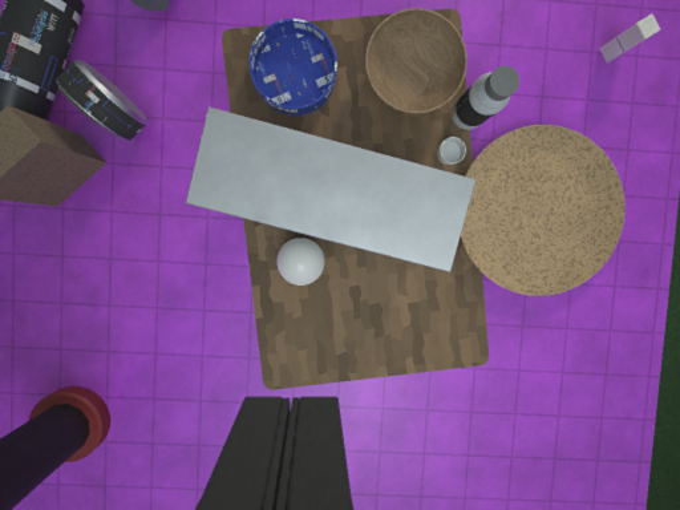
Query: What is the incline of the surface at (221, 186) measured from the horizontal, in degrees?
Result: 0 degrees.
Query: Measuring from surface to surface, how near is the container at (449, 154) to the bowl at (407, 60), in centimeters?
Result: 4 cm.
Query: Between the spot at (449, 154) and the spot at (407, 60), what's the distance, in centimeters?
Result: 13 cm.
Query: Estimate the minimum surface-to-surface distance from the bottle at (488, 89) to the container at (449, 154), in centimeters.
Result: 2 cm.
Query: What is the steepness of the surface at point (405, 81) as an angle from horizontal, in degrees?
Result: 0 degrees.
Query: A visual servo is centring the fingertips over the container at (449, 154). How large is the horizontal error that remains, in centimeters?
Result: 22 cm.
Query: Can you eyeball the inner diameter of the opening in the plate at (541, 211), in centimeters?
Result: 21 cm.
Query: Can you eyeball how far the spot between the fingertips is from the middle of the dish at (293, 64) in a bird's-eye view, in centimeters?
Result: 25 cm.
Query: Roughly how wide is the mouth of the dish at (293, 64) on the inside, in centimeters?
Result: 10 cm.
